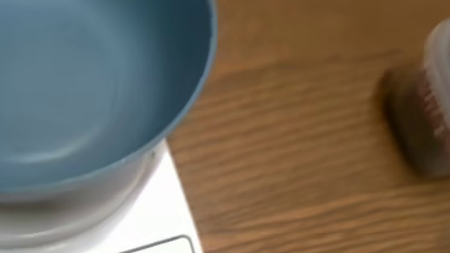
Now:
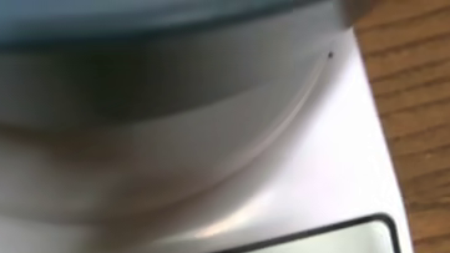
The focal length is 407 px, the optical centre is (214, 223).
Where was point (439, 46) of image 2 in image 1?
[222, 143]
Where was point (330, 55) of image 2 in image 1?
[153, 154]
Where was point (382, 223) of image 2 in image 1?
[184, 239]
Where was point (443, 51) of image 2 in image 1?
[224, 146]
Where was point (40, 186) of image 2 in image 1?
[0, 230]
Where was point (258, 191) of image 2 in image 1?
[117, 227]
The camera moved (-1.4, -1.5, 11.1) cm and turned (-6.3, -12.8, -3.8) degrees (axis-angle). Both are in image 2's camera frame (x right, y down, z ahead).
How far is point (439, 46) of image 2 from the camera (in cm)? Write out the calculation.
Same point in image 1: (222, 143)
Lens distortion: small
Corrected for the turn = (222, 143) rotated by (6.3, 12.8, 3.8) degrees = (324, 96)
Disparity in x = 324 - 439 = -115 px
Pixels from centre = 324 - 214 = 110 px
Depth = (focal length * move right - pixels from centre * move ahead) / disparity = (407 * (-1.4) - 110 * 11.1) / (-115) = (-569.8 - 1221) / (-115) = -1790.8 / (-115) = 15.6 cm
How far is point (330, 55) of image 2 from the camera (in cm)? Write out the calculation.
Same point in image 1: (153, 154)
Lens distortion: small
Corrected for the turn = (153, 154) rotated by (6.3, 12.8, 3.8) degrees = (250, 106)
Disparity in x = 250 - 330 = -80 px
Pixels from centre = 250 - 214 = 36 px
Depth = (focal length * move right - pixels from centre * move ahead) / disparity = (407 * (-1.4) - 36 * 11.1) / (-80) = (-569.8 - 399.6) / (-80) = -969.4 / (-80) = 12.1 cm
